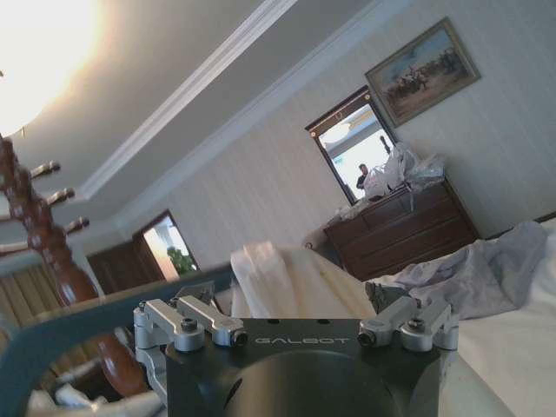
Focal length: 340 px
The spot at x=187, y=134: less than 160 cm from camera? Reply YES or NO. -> NO
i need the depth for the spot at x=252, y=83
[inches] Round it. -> ~134 in
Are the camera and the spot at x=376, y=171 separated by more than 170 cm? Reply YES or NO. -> YES
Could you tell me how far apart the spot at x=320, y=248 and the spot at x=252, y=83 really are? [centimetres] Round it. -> ~177 cm
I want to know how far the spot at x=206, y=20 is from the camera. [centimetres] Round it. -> ~239 cm
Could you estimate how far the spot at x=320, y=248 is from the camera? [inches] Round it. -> ~127 in
